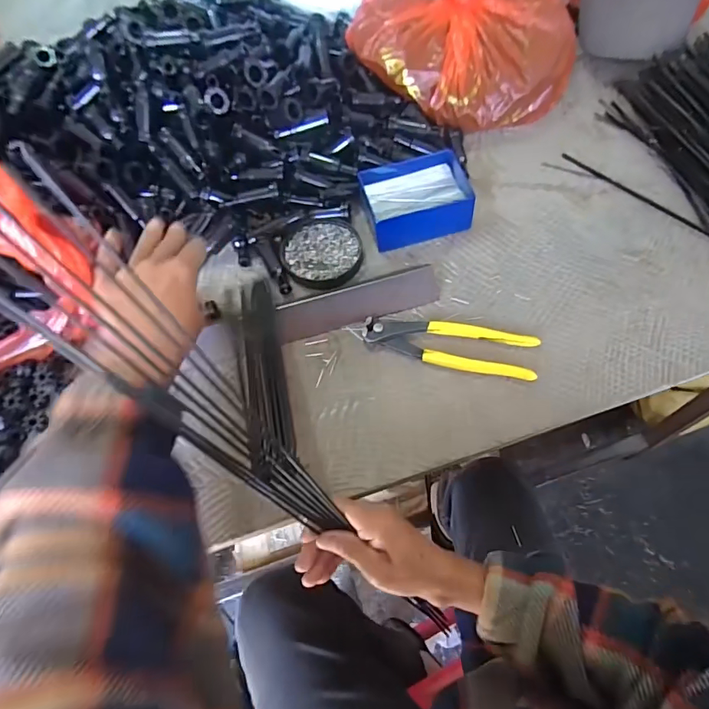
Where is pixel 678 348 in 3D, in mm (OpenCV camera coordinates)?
(311, -6, 405)

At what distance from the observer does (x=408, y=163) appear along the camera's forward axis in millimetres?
510

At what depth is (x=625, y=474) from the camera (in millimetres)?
1170

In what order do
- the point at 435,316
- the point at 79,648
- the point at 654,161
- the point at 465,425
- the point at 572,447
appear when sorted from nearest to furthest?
the point at 79,648
the point at 465,425
the point at 435,316
the point at 654,161
the point at 572,447

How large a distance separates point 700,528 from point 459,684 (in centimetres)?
106.2

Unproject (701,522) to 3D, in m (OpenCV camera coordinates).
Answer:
(0.915, 0.442, 1.086)

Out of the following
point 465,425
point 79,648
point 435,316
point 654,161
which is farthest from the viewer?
point 654,161

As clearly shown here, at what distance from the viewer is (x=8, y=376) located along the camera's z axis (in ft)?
1.500

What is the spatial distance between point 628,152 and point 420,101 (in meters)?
0.258

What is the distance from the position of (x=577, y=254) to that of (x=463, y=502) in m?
0.327

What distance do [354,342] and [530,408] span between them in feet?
0.583

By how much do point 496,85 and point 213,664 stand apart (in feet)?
2.039

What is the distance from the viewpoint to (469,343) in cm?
42.7

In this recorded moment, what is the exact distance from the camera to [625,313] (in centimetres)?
43.1

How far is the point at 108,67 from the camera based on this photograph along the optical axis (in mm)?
540

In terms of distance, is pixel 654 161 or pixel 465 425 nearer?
pixel 465 425

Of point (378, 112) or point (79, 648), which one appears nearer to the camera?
point (79, 648)

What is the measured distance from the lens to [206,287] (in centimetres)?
50.7

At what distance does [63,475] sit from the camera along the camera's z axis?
0.846ft

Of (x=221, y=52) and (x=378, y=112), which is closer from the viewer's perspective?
(x=221, y=52)

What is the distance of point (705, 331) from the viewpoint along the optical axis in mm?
409

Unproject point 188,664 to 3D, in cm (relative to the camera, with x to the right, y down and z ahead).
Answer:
(-9.5, 18.1, 26.5)

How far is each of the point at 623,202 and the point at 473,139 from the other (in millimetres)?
202
